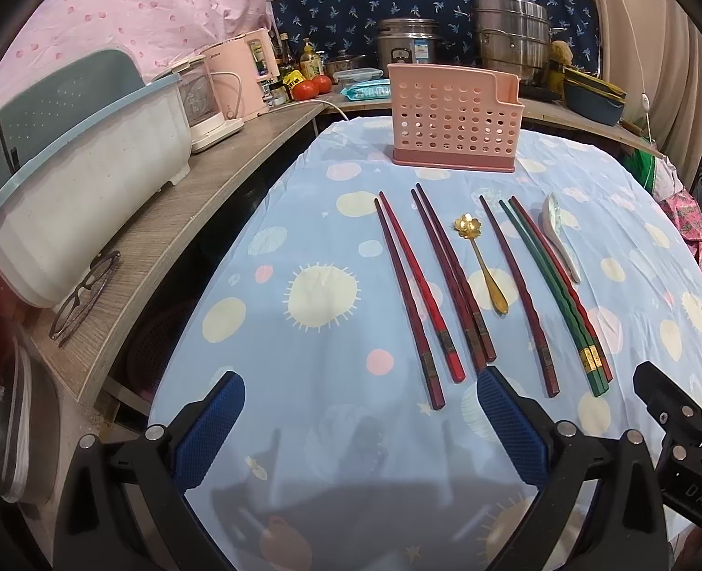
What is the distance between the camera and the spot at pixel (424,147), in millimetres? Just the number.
348
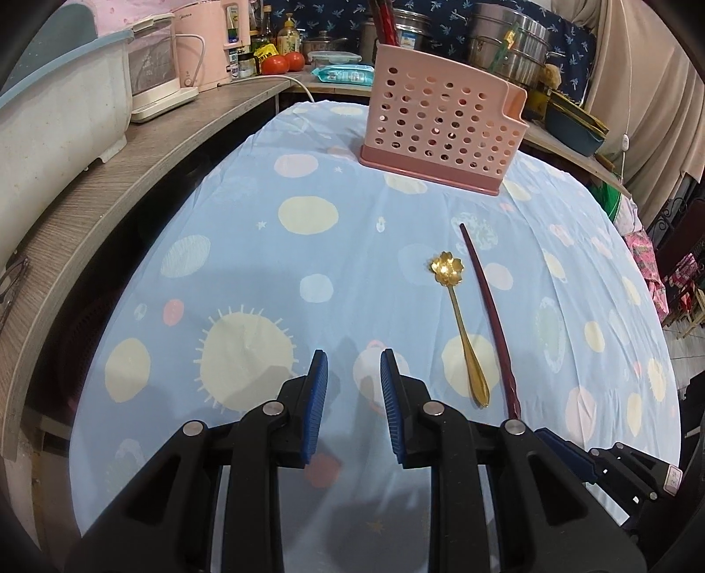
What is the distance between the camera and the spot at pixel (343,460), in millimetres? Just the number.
123
